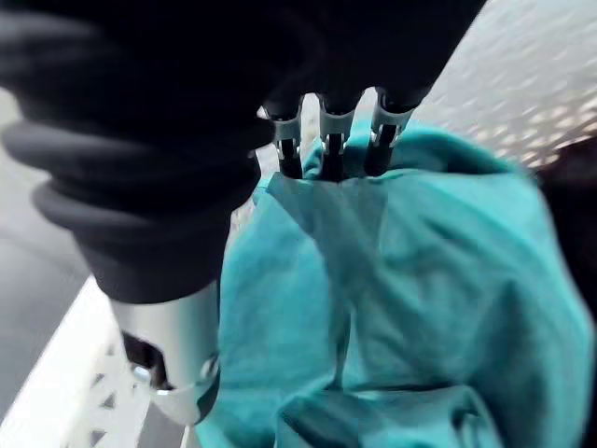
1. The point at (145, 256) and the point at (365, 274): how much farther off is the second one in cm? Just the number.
7.9
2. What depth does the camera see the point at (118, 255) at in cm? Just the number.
6.3
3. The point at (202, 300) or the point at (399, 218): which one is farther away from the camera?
point at (399, 218)
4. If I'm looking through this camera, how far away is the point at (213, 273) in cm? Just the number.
7.6
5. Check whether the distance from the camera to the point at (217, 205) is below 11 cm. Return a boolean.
True
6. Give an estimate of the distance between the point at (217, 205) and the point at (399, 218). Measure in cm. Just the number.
10.7
